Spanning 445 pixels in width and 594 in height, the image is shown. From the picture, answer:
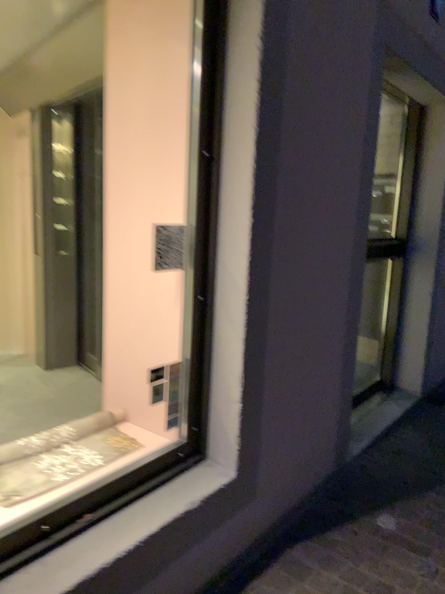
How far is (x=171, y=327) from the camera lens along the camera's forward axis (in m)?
1.84

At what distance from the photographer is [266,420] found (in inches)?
72.6

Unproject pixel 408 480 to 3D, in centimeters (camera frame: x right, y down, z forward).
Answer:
(94, 95, 248)

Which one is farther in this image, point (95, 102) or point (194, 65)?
point (95, 102)

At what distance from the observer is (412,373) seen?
11.9 feet

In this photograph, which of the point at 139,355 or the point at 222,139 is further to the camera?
the point at 139,355

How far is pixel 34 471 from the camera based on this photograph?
1.56 metres

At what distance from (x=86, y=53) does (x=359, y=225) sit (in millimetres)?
3144

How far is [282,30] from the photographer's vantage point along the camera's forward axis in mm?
1587

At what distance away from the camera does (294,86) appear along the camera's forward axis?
168 cm

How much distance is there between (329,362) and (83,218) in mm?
2917

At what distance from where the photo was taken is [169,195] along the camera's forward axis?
5.79 feet

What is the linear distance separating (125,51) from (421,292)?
266 centimetres

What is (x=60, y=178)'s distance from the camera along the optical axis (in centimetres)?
434

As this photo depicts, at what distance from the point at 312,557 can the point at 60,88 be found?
399 cm

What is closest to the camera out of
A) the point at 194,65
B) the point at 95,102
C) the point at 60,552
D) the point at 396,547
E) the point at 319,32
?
the point at 60,552

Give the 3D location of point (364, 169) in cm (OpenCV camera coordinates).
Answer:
(65, -55, 224)

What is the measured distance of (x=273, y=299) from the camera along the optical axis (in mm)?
1773

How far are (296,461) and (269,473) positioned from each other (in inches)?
8.7

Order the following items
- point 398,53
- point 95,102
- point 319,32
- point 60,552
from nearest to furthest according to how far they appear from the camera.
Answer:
point 60,552
point 319,32
point 398,53
point 95,102

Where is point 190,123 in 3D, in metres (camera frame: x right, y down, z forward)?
(-0.11, -0.56, 1.67)

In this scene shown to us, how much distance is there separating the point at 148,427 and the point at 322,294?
2.91 feet

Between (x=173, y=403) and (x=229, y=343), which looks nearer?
(x=229, y=343)
